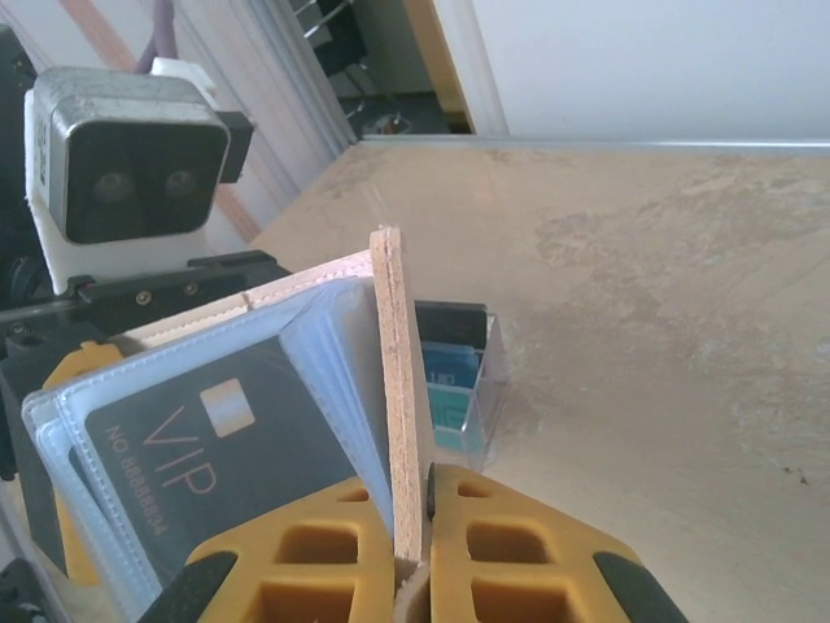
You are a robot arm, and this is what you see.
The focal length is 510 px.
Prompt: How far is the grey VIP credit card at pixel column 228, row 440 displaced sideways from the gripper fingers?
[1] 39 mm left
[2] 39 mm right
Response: 1

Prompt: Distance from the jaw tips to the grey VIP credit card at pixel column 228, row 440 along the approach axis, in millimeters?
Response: 14 mm

